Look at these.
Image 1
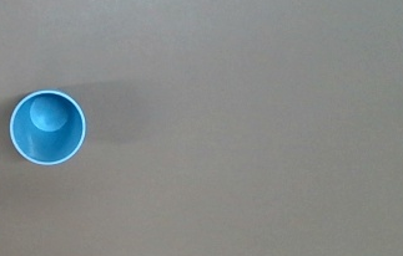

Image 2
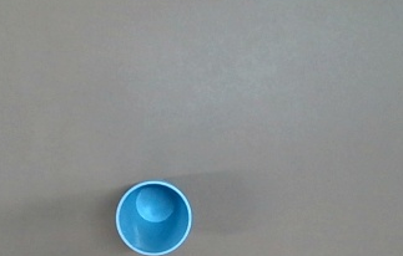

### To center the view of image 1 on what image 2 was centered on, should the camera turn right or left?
left

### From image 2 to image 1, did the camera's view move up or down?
down

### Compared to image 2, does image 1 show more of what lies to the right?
yes

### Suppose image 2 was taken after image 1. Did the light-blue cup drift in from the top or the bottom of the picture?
the top

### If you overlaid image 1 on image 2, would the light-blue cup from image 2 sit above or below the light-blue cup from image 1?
below

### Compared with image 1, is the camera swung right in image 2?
no

